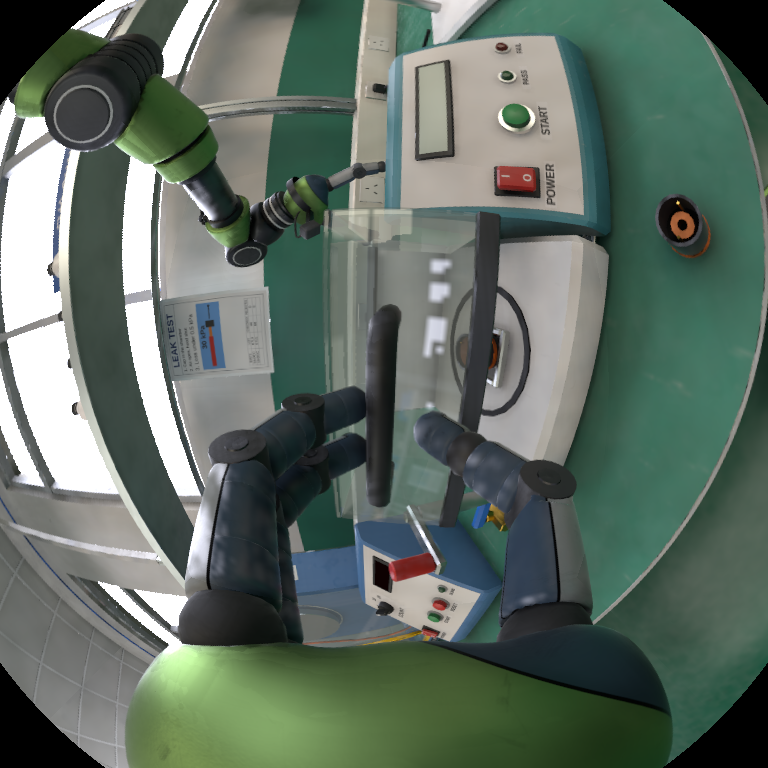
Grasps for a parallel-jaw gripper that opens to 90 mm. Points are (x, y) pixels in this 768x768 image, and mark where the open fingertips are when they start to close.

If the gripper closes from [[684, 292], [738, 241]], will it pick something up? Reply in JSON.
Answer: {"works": false, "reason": "slips"}

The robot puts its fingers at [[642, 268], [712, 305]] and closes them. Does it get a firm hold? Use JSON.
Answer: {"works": false, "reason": "misses"}

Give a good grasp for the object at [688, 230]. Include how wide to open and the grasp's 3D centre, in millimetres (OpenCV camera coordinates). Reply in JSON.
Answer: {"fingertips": [[661, 254], [713, 207]], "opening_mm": 56, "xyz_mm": [191, -96, 86]}

